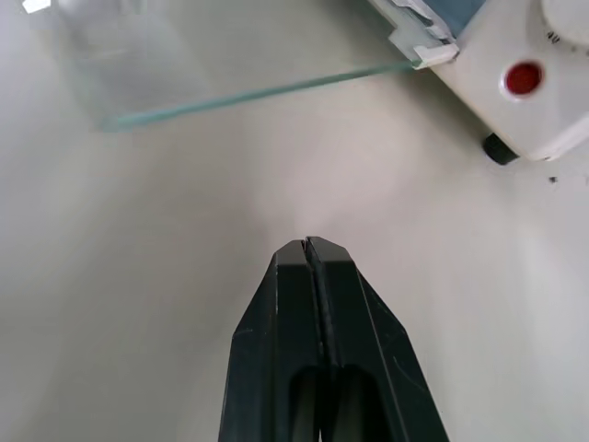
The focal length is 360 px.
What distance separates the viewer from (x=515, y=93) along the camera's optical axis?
15.4 centimetres

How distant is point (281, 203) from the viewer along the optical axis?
0.13 meters

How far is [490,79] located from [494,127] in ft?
0.07

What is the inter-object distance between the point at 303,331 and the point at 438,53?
153 mm

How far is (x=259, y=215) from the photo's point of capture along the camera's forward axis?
12.2 centimetres

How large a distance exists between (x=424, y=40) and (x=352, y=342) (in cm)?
15.8

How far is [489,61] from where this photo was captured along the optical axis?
0.520 feet

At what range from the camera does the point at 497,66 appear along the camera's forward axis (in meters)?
0.16

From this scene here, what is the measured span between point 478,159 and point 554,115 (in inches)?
1.75

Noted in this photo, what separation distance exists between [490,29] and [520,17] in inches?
0.46

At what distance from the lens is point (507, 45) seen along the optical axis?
15.2cm

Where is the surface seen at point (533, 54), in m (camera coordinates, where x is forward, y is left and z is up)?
(0.145, -0.099, 0.067)

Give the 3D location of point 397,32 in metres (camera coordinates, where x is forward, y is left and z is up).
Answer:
(0.170, -0.051, 0.089)

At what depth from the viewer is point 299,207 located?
0.13 metres

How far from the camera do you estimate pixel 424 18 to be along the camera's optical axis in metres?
0.17

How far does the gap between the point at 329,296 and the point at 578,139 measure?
149 millimetres

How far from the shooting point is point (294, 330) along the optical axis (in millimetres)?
60

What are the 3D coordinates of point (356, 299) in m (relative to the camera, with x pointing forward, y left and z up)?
(0.066, -0.012, -0.014)
